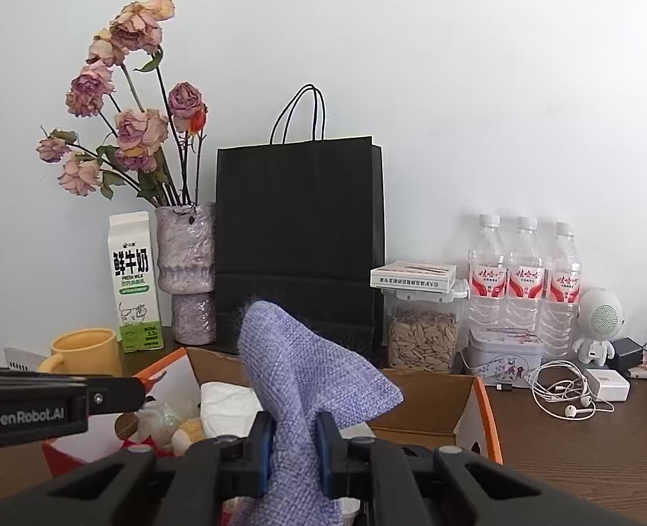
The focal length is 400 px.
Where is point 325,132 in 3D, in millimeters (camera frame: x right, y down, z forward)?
(5, -221, 653)

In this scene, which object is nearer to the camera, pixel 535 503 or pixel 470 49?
pixel 535 503

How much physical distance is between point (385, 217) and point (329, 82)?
24.9 cm

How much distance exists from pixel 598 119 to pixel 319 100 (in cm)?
47.3

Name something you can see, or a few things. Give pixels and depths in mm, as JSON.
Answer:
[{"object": "box", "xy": [423, 401], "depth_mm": 375}, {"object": "bluish-purple woven cloth", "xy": [299, 369], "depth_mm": 154}]

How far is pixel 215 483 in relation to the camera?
0.070 metres

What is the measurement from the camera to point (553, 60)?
1.730ft

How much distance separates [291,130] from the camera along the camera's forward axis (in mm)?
658

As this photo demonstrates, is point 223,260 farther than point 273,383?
Yes

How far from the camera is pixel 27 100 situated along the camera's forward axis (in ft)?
2.806

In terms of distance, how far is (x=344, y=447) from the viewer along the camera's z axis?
99 millimetres

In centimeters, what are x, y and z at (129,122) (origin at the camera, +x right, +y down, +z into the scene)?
(-26.8, -21.1, 50.3)

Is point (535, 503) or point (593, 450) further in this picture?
point (593, 450)

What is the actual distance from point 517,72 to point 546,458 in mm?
561

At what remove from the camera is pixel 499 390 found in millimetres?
478

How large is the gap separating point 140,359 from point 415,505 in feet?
2.038

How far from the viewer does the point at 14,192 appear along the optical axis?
908 mm

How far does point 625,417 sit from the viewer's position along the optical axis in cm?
37.8
